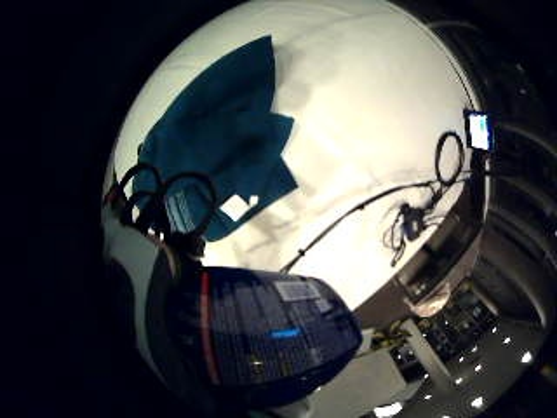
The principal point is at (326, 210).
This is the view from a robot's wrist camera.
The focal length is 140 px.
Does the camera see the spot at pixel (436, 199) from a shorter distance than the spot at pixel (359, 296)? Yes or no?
Yes

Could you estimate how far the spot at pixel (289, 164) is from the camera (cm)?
20.2

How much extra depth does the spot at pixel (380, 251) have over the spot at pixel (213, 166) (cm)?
15.2

